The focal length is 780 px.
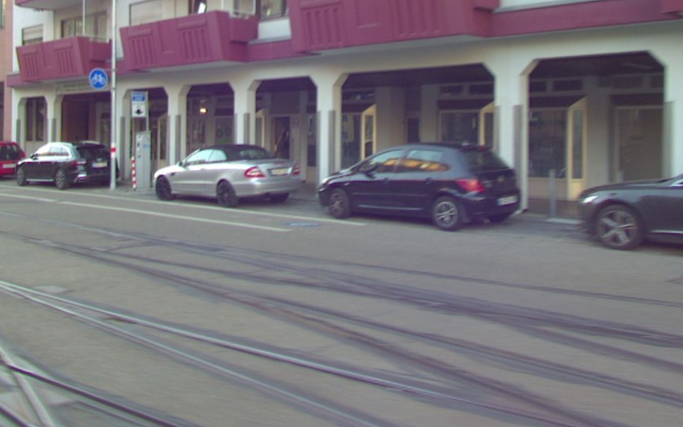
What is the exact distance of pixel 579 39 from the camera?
48.1ft

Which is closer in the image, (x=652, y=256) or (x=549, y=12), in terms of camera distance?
(x=652, y=256)

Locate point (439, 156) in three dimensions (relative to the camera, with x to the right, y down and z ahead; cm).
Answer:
(187, -108, 1546)

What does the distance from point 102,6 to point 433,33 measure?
48.7ft

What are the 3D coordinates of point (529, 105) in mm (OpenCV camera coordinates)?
(3664, -2086, 15711)

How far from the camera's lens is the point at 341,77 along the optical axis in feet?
61.6

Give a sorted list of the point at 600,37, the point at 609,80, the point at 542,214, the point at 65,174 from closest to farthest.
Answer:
1. the point at 600,37
2. the point at 542,214
3. the point at 609,80
4. the point at 65,174

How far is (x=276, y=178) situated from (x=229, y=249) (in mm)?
6733

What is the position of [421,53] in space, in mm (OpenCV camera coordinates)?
(1706, -3370, 16953)

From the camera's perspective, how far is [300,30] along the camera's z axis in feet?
57.6

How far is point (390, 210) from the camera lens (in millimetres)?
14854

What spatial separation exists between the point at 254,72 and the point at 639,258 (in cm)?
1228

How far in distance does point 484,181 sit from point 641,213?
286 cm

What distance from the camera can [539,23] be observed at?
1453cm

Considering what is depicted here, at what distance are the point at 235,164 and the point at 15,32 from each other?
1814 centimetres

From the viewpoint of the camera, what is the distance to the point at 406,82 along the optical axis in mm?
20863

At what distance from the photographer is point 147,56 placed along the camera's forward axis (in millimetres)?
21855

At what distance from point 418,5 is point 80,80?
15.9m

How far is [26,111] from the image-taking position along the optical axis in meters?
31.4

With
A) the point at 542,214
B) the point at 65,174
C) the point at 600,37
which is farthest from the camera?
the point at 65,174

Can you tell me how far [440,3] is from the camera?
14.9 metres

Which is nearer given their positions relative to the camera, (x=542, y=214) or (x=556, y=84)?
(x=542, y=214)

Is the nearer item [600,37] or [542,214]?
[600,37]
